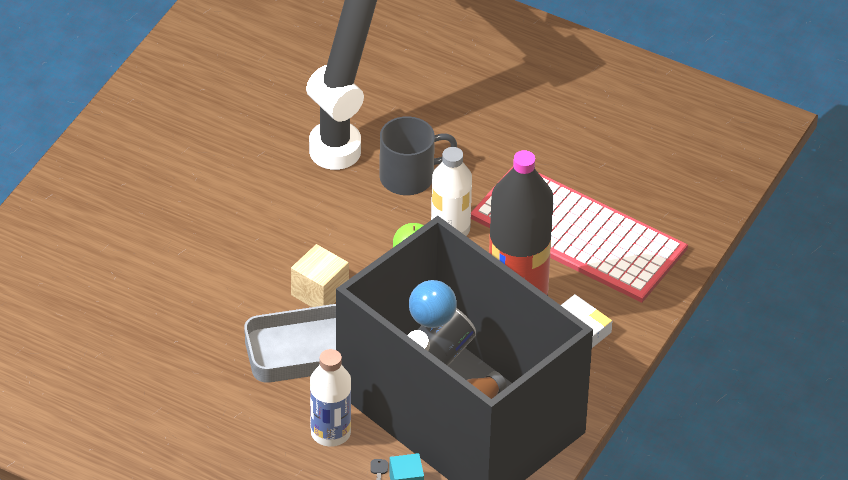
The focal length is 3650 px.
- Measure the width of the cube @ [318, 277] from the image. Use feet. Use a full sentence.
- A gripper closing on the cube @ [318, 277] needs an opening of about 0.2 feet.
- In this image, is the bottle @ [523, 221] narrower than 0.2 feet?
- nope
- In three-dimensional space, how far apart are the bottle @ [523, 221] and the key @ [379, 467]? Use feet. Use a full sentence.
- The distance of the bottle @ [523, 221] from the key @ [379, 467] is about 1.3 feet.
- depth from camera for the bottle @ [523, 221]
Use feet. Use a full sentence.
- The camera is separated from the bottle @ [523, 221] by 16.8 feet.
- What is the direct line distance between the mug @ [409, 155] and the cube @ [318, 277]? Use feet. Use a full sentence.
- A straight line from the mug @ [409, 155] to the cube @ [318, 277] would be 0.9 feet long.
